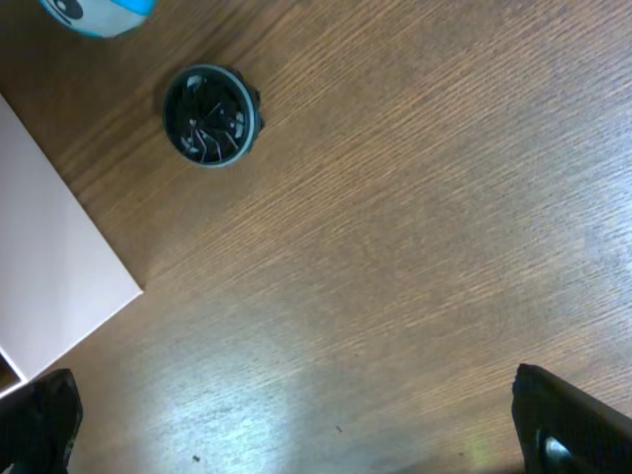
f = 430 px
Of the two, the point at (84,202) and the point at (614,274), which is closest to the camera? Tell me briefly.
The point at (614,274), it seems.
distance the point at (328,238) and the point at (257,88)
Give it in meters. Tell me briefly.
Around 0.095 m.
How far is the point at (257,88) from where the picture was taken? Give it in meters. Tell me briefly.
That's 0.233 m.
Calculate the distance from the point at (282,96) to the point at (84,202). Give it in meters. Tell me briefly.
The distance is about 0.161 m.
